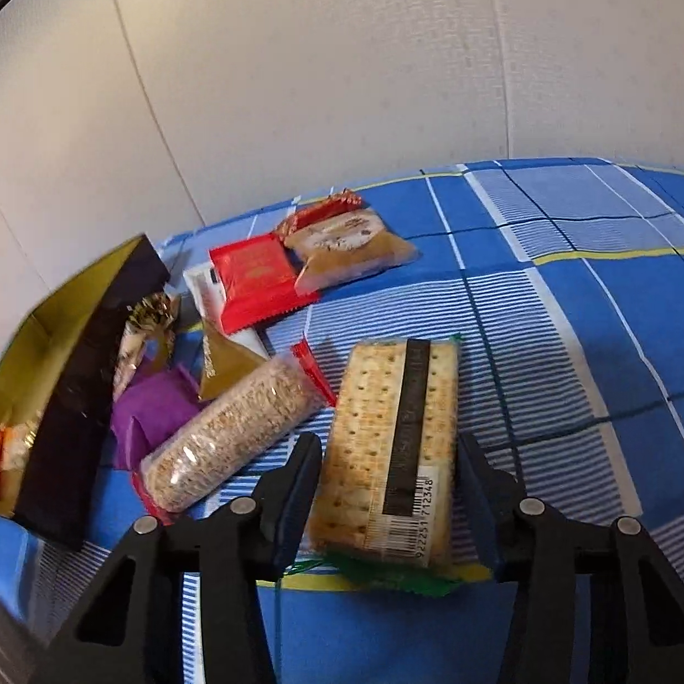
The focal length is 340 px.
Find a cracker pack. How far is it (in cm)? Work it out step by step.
Location: (388, 441)
Endpoints: (328, 447), (455, 454)
Apparent span = sqrt((455 - 328)^2 + (454 - 447)^2) = 127 px
Actual span: about 4.4 cm
Distance = focal length * actual span / apparent span = 340 * 4.4 / 127 = 11.8 cm
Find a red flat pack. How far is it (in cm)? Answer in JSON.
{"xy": [255, 280], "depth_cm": 19.8}
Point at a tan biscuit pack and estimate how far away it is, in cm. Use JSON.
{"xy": [350, 247], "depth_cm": 18.9}
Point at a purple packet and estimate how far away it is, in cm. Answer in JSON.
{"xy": [153, 413], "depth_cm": 14.0}
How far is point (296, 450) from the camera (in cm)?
10.4
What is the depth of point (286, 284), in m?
0.197
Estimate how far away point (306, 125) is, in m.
0.303
